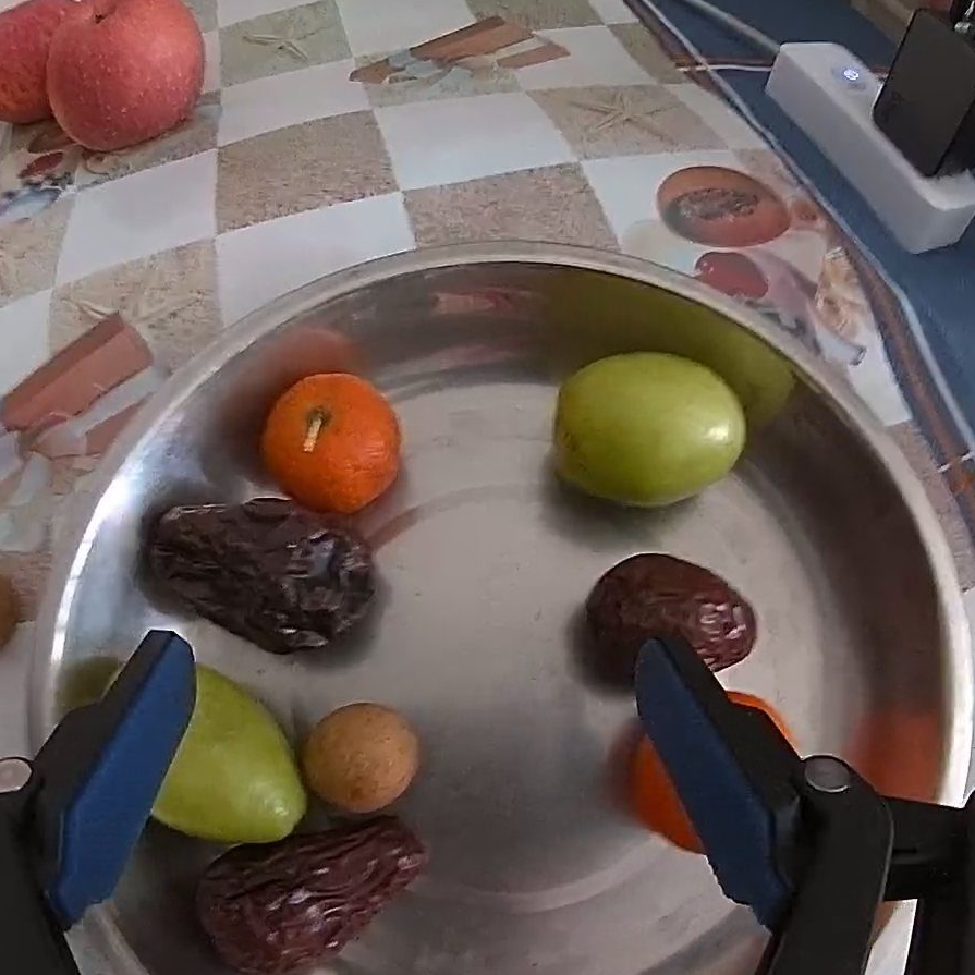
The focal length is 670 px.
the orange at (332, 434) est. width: 1.3 inches
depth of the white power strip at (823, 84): 8.5 inches
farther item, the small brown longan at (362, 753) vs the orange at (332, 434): the orange
